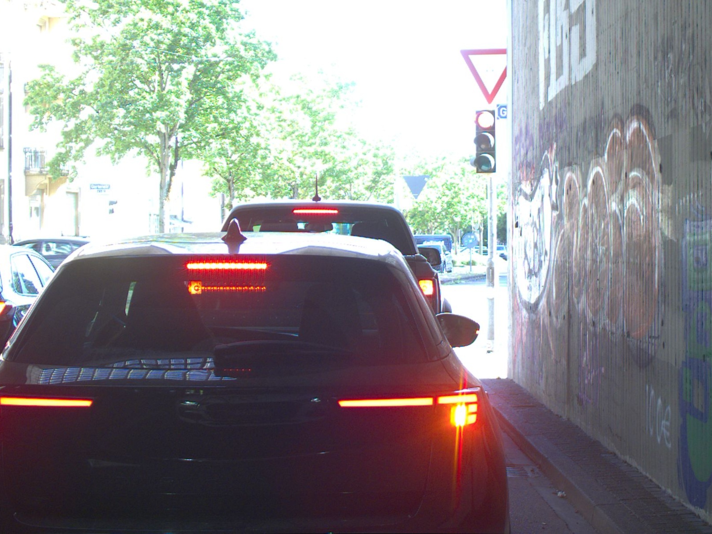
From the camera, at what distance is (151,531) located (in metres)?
4.38

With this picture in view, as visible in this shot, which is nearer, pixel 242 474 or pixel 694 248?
pixel 242 474

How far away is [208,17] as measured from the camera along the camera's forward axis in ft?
177

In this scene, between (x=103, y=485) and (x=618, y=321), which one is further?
(x=618, y=321)

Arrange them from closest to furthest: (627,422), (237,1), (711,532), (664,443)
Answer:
(711,532) → (664,443) → (627,422) → (237,1)

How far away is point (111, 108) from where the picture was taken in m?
57.4

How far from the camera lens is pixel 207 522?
4.34m

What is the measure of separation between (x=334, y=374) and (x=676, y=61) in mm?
4690

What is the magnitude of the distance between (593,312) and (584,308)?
47cm

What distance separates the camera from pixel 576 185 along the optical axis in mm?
12222

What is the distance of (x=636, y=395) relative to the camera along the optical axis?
9.75m

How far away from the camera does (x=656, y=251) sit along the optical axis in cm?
918

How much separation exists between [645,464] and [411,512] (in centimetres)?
526

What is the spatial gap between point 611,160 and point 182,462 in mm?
6767

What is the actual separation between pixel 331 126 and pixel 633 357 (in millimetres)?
69364

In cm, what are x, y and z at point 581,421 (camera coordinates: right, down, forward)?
(176, 120, 1190)

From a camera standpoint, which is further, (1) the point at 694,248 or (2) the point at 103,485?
(1) the point at 694,248

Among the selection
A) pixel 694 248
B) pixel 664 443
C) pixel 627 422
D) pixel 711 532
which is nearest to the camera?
pixel 711 532

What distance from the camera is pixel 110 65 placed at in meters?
60.2

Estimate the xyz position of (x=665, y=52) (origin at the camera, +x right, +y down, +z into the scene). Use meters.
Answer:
(1.80, -1.24, 8.84)

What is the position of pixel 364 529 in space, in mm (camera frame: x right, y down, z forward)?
(24, 766, 4485)

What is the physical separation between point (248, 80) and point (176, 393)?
172 ft

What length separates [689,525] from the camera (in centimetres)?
771
